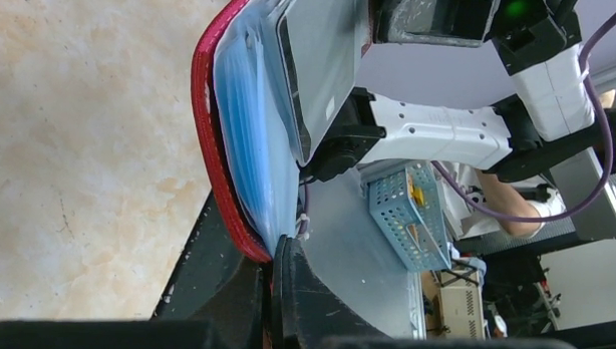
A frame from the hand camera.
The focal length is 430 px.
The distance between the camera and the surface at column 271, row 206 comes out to 118 millimeters.
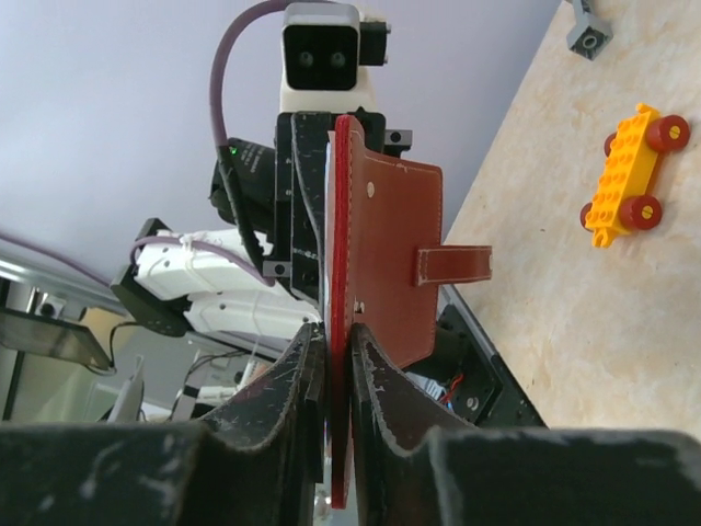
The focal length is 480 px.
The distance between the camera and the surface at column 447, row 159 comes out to 794 millimeters.
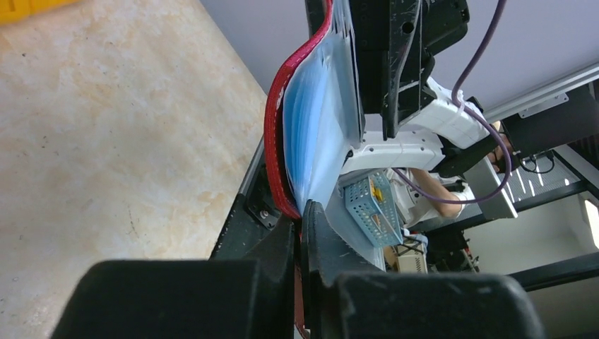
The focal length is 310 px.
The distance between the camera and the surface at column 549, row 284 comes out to 3415 millimeters.
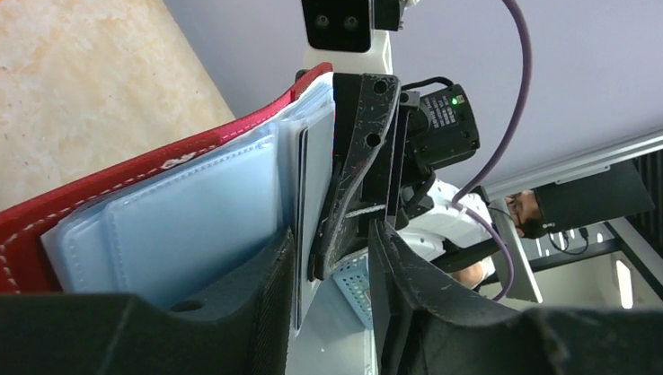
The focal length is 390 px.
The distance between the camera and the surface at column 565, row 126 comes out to 697 millimeters.
